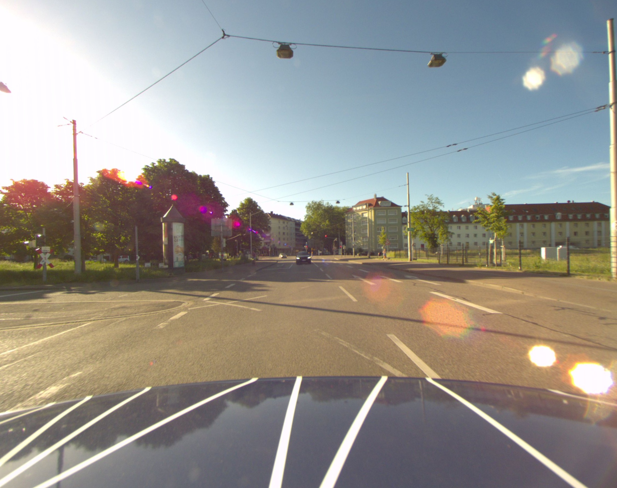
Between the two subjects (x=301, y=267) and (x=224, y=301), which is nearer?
(x=224, y=301)

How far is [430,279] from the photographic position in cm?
1444

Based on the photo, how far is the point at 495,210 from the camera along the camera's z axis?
18361mm

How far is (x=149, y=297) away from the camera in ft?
32.5

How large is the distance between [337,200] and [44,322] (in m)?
30.5

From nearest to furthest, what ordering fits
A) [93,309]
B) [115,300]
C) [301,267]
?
[93,309], [115,300], [301,267]

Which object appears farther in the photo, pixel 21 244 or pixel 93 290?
pixel 21 244

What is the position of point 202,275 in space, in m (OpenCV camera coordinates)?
(-8.13, 2.43, 18.87)

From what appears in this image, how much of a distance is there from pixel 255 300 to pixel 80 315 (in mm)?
5091

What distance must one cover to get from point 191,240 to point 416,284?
3066 cm

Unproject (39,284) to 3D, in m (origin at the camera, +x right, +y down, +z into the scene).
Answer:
(-16.97, 2.55, 15.20)

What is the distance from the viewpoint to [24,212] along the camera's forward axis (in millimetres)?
22585

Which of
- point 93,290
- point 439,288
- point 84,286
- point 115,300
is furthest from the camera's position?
point 84,286

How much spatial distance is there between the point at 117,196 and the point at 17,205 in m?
8.43

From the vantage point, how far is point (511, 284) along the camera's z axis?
10.9 m

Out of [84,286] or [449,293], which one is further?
[84,286]

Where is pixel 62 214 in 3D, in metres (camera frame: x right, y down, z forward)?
(-20.16, -2.41, 19.90)

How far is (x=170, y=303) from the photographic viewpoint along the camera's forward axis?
8.54 m

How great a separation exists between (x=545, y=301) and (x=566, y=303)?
0.46 m

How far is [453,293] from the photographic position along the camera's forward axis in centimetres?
964

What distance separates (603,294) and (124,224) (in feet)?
125

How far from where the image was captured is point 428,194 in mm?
68414

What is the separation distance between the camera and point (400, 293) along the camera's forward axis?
9.50 metres
